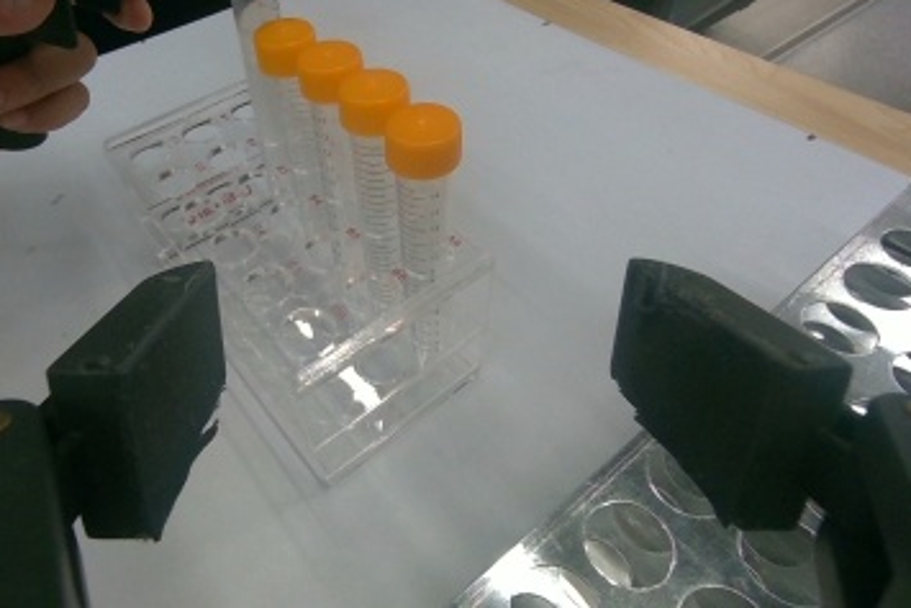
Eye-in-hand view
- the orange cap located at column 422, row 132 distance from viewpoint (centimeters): 14.5
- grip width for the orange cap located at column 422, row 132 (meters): 0.019
